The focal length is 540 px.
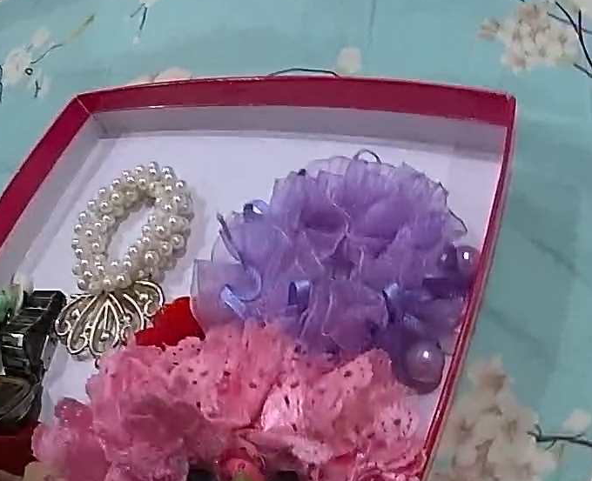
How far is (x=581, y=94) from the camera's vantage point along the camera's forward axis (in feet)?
0.636

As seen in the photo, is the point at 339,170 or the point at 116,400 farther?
the point at 339,170

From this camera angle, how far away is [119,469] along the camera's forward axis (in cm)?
10.4

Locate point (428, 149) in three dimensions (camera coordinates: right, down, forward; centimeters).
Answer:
(5.0, -3.5, 19.7)

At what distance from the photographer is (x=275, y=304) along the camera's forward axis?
0.436ft

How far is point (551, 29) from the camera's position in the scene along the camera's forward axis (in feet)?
0.690

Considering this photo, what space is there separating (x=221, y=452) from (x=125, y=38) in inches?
10.33

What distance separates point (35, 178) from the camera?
0.786 ft

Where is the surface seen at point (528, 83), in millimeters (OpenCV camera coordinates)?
(97, -69, 204)

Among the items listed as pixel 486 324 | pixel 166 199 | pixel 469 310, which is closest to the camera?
pixel 469 310

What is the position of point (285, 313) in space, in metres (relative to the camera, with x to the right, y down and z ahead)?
(-0.003, 0.018, 0.129)

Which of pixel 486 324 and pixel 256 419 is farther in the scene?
pixel 486 324

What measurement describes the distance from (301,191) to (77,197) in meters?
0.141

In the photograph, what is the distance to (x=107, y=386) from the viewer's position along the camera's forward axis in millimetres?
106

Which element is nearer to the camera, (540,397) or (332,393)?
(332,393)

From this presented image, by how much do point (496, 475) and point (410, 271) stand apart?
0.196ft

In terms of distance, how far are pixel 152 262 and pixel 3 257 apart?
0.089 m

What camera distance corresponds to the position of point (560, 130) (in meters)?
0.190

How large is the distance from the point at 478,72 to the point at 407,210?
0.100 m

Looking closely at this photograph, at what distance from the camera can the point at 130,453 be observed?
0.103 metres

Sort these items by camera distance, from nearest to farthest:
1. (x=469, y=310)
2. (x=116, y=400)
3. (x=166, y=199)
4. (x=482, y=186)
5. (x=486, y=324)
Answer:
(x=116, y=400) < (x=469, y=310) < (x=486, y=324) < (x=482, y=186) < (x=166, y=199)

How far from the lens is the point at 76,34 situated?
0.316 metres

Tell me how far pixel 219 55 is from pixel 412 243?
0.164m
